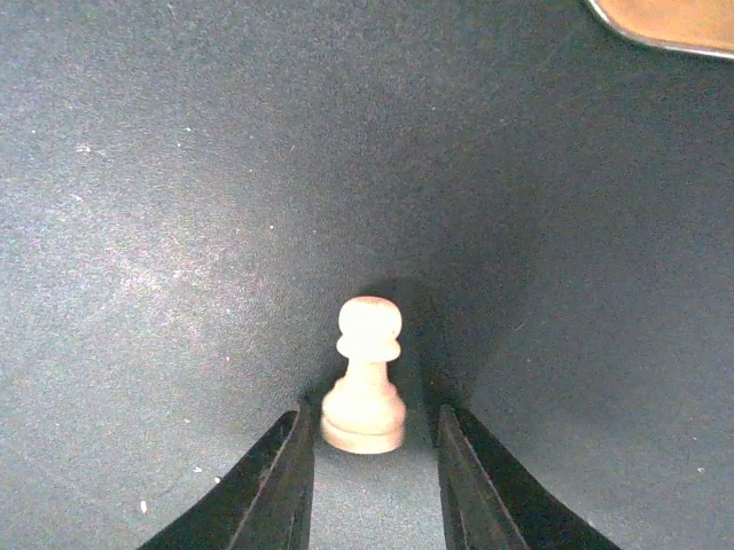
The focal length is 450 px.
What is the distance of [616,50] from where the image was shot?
0.231ft

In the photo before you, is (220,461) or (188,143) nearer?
(188,143)

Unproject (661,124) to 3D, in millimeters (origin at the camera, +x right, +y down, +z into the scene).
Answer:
(49, -25, 73)

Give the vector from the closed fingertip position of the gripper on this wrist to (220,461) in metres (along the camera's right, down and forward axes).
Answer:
(-0.035, 0.009, 0.007)

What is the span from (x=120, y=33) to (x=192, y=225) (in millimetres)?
34

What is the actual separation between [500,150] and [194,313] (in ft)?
0.218

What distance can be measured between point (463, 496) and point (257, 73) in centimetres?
8.0

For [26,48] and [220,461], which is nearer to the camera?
[26,48]

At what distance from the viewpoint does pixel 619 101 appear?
7.3 centimetres

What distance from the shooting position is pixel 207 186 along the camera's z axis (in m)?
0.083

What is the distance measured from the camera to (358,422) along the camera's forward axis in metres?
0.085

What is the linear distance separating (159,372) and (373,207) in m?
0.059

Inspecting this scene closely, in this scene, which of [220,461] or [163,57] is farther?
[220,461]

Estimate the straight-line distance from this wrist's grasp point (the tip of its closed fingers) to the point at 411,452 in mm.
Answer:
10

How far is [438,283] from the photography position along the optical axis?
0.085 metres

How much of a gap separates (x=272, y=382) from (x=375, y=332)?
0.091 ft

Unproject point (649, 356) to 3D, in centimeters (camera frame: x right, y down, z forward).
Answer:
(5.6, 1.6, 8.6)

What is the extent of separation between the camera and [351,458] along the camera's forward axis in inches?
3.92

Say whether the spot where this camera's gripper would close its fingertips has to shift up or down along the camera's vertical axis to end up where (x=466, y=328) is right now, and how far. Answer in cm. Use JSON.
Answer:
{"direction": "up", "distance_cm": 2.3}

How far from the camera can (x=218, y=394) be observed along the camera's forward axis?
0.097 m

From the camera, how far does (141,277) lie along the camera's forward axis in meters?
0.090

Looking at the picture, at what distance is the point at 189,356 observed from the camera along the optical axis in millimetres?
95

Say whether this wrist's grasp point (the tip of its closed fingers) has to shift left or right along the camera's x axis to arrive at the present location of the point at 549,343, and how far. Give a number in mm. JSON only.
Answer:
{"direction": "right", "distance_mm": 34}

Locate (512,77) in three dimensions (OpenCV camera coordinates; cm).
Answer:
(2.4, -3.3, 7.3)

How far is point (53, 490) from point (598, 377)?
0.130 m
